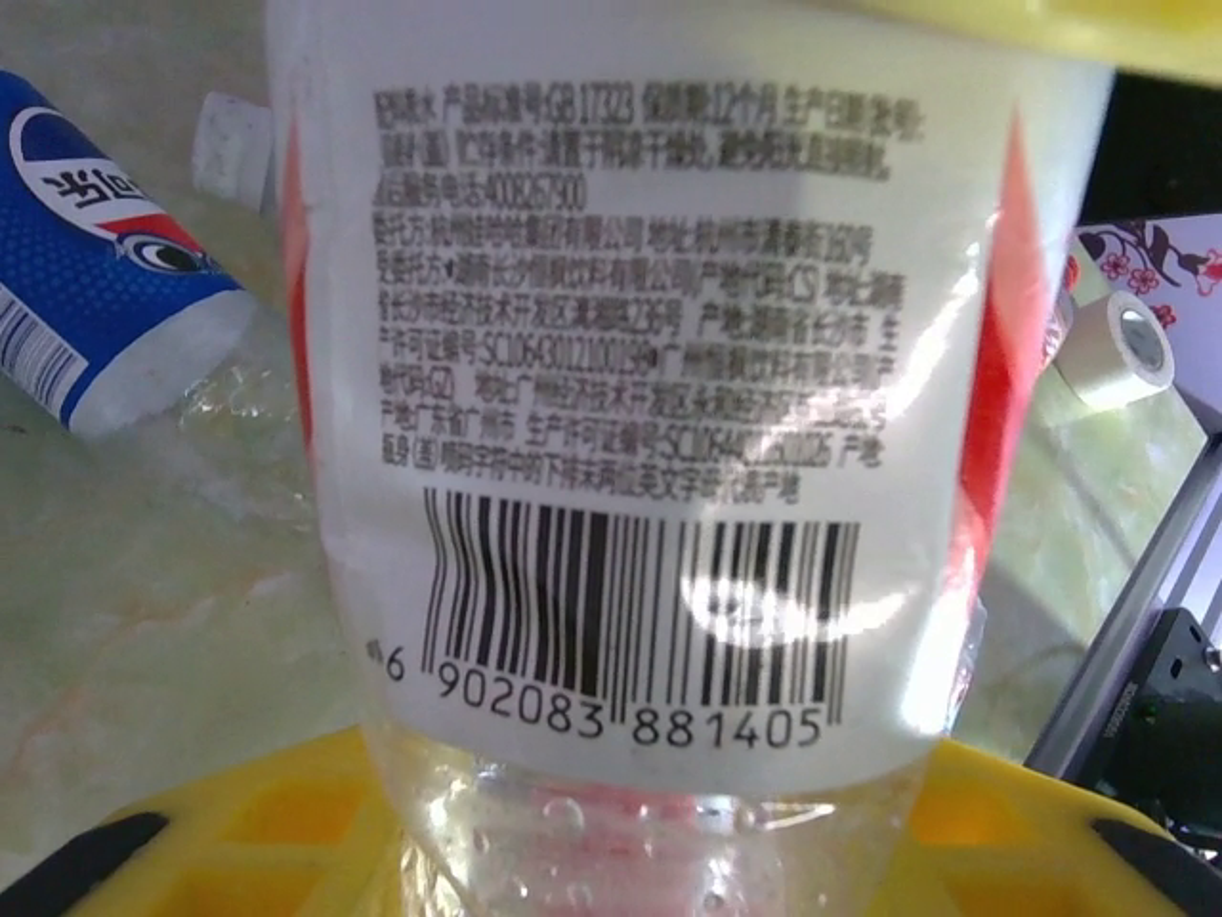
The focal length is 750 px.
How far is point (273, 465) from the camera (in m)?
0.24
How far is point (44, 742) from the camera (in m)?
0.19
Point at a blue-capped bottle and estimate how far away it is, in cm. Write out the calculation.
Position in the image: (134, 339)
Edge pixels: (47, 410), (198, 245)
Apparent size = sqrt((198 - 47)**2 + (410 - 245)**2) = 224 px
Real size ~ 5.5 cm
Depth = focal length * real size / apparent size = 750 * 5.5 / 224 = 18.4 cm
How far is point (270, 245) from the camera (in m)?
0.26
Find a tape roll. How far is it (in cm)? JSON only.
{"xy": [1114, 362], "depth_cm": 44.8}
